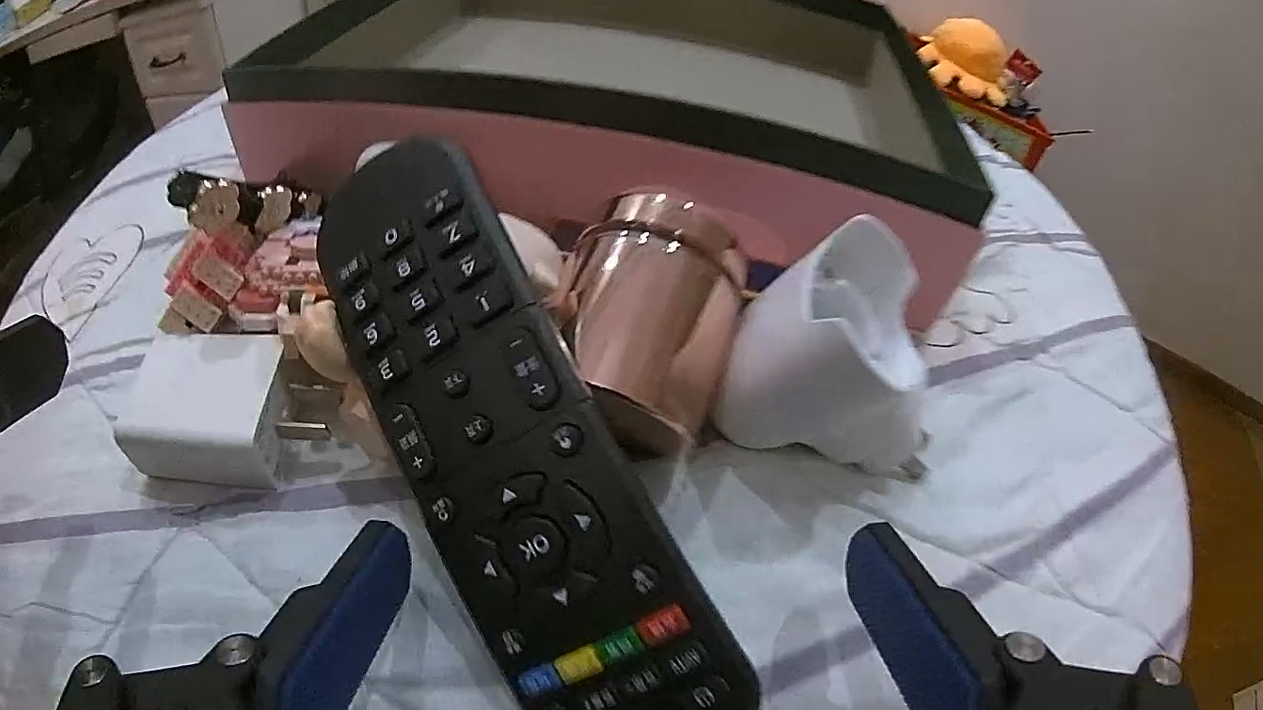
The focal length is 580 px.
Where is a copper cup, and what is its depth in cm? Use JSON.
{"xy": [654, 281], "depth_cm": 13.4}
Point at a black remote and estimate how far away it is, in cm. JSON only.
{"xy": [633, 684], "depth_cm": 9.5}
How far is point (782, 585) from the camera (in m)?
0.128
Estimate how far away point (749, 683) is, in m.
0.093
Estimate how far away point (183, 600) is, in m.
0.106
